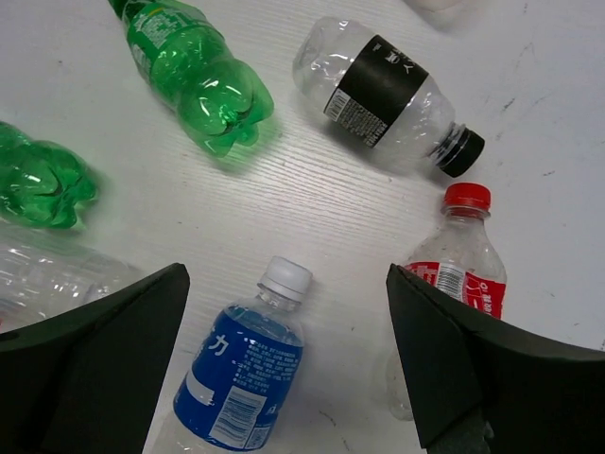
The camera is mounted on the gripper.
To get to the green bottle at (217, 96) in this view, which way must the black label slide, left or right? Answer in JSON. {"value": "left"}
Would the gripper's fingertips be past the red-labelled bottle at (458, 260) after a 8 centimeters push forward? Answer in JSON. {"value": true}
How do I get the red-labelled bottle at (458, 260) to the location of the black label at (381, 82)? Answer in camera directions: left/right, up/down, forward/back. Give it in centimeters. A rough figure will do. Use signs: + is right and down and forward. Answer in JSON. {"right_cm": -5, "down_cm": -11, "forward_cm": 0}
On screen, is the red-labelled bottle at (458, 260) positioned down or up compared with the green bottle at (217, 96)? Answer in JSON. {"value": "down"}
